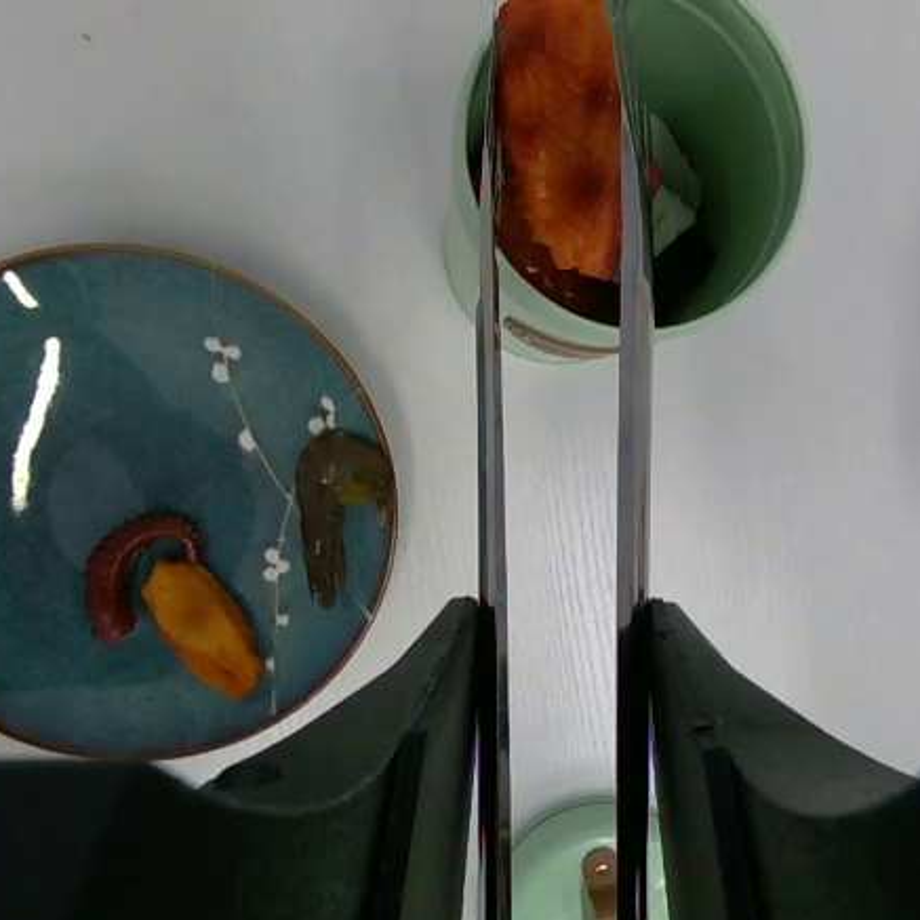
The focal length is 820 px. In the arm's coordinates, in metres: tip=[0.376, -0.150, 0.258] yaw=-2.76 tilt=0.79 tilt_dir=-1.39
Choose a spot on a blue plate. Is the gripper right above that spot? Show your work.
Blue plate: at (95, 388)
Spot straight below the gripper: (474, 502)
Gap right in the image ≈ -0.160 m
Gap up in the image ≈ 0.050 m
Image right, in the arm's axes = (cos(yaw), sin(yaw)) = (cos(-2.76), sin(-2.76)) = (-0.928, -0.372)
Image up, in the arm's axes = (-sin(yaw), cos(yaw)) = (0.372, -0.928)
Move = gap right × image right + gap up × image up = -0.160 × (-0.928, -0.372) + 0.050 × (0.372, -0.928) = (0.167, 0.013) m
Target = tip + move = (0.376, -0.150) + (0.167, 0.013) = (0.543, -0.137) m
Length of the move = √(0.167² + 0.013²) = 0.168 m
Lined up (within 0.02 m)? 0.168 ≥ 0.02, so no
